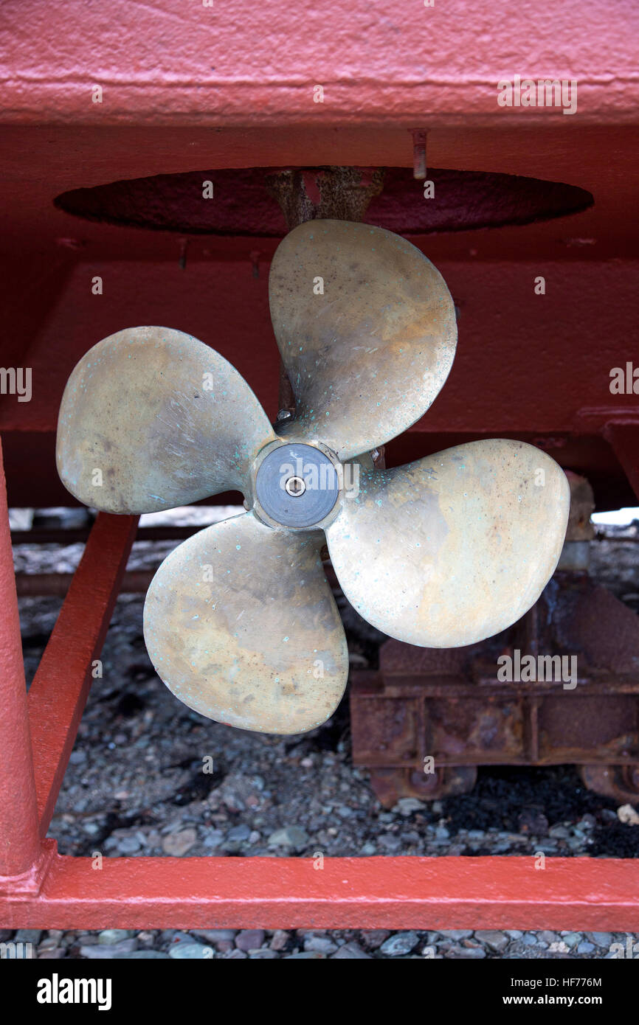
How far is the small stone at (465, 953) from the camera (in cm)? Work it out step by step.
Endpoints: (444, 954), (486, 954)
Physical size ≈ 12.3 cm
Size in the image = 486 - 444 = 42 px
Focal length ≈ 830 px
Distance from the camera = focal length · physical size / size in the image = 830 · 12.3 / 42 = 243.1 cm
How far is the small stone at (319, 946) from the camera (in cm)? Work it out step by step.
Endpoints: (304, 940), (336, 948)
Physical size ≈ 9.8 cm
Size in the image = √((336 - 304)² + (948 - 940)²) = 33 px
Distance from the camera = focal length · physical size / size in the image = 830 · 9.8 / 33 = 246.5 cm
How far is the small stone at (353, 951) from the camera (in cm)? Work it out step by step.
Endpoints: (331, 955), (370, 954)
Physical size ≈ 11.5 cm
Size in the image = √((370 - 331)² + (955 - 954)²) = 39 px
Distance from the camera = focal length · physical size / size in the image = 830 · 11.5 / 39 = 244.7 cm
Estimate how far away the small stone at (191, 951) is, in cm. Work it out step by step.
Endpoints: (169, 950), (214, 950)
Physical size ≈ 13.1 cm
Size in the image = 214 - 169 = 45 px
Distance from the camera = focal length · physical size / size in the image = 830 · 13.1 / 45 = 241.6 cm
